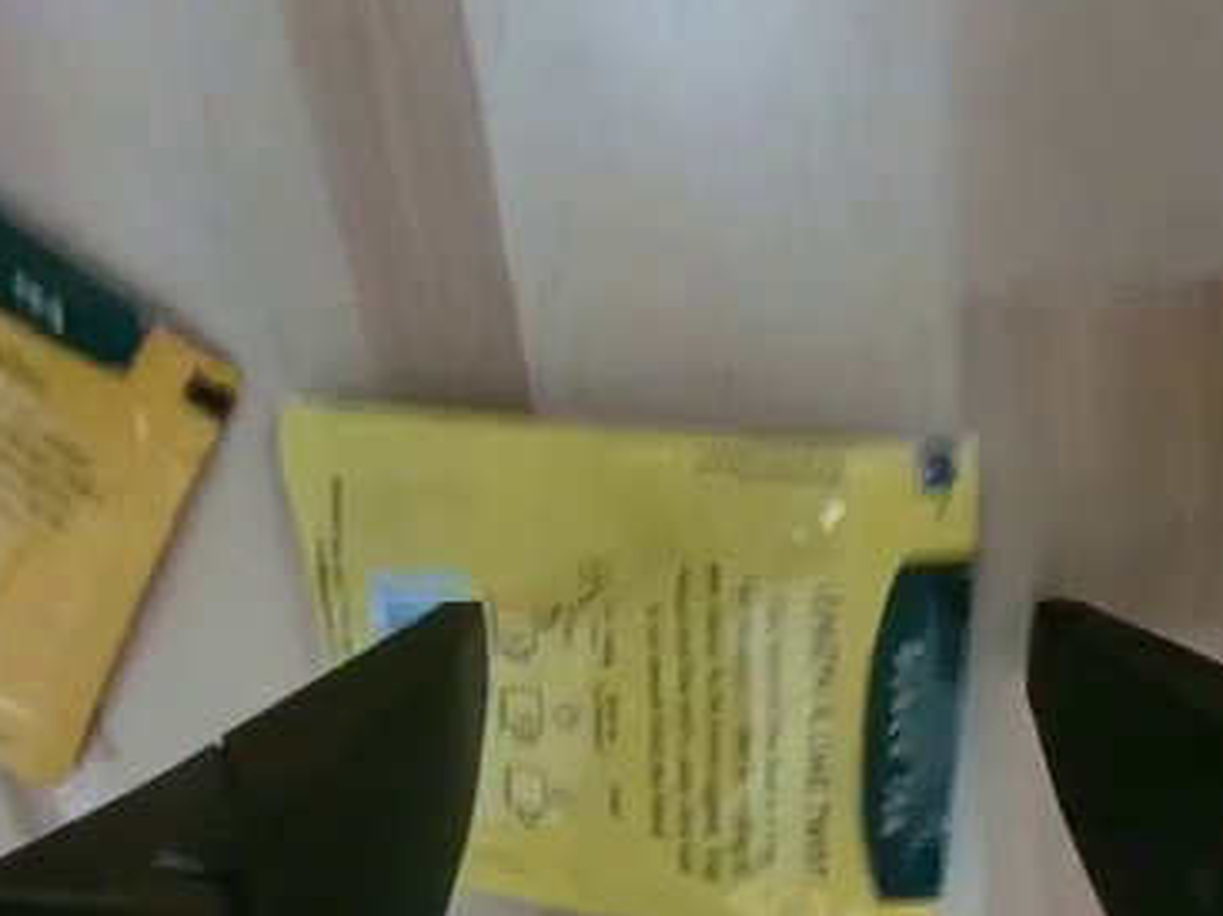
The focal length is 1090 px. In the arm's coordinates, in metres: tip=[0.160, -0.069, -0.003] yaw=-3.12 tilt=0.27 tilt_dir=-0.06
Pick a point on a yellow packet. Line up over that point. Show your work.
Yellow packet: at (720, 576)
Spot straight below the gripper: (791, 640)
Offset right in the picture ≈ -0.008 m
Offset up in the picture ≈ 0.006 m
Picture right, in the arm's axes = (cos(yaw), sin(yaw)) = (cos(-3.12), sin(-3.12)) = (-1.000, -0.022)
Picture up, in the arm's axes = (-sin(yaw), cos(yaw)) = (0.022, -1.000)
Move = offset right * picture right + offset up * picture up = -0.008 * (-1.000, -0.022) + 0.006 * (0.022, -1.000) = (0.008, -0.006) m
New position = tip + move = (0.160, -0.069) + (0.008, -0.006) = (0.168, -0.075) m
Length of the move = sqrt(0.008^2 + (-0.006)^2) = 0.010 m
Lined up already (within 0.02 m)? 0.010 < 0.02, so yes
